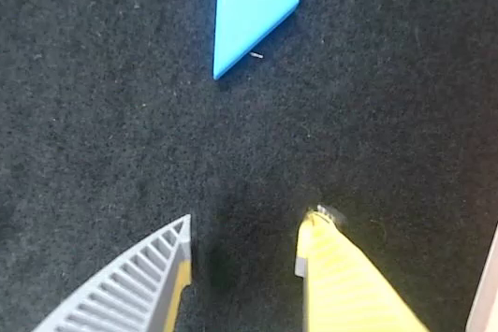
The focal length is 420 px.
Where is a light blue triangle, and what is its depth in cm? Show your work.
Location: (247, 5)
Edge pixels: (216, 11), (289, 15)
Span in pixels = sqrt((289 - 216)^2 + (15 - 11)^2) = 73 px
Real span: about 2.3 cm
Distance = focal length * real span / span in pixels = 420 * 2.3 / 73 = 13.2 cm
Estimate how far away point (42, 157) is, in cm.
14.0
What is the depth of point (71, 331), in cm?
8.3
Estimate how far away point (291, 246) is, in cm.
13.8
